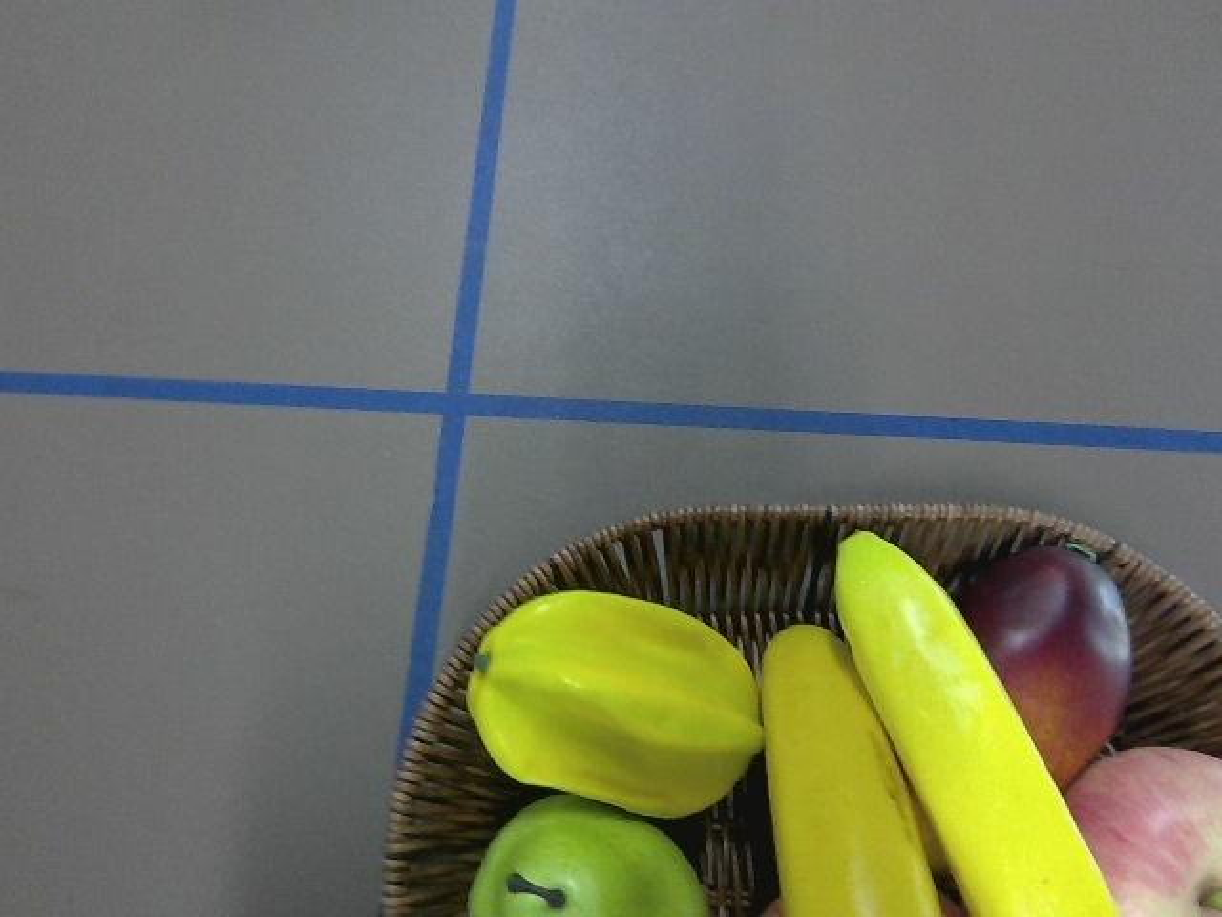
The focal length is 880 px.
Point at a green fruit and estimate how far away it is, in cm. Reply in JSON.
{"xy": [569, 858], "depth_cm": 24.6}
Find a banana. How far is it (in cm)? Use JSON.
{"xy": [944, 669], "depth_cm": 22.5}
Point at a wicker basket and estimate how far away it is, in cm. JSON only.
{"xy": [745, 568], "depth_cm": 30.2}
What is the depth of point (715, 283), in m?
0.384
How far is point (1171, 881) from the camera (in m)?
0.237
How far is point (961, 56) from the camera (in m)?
0.429
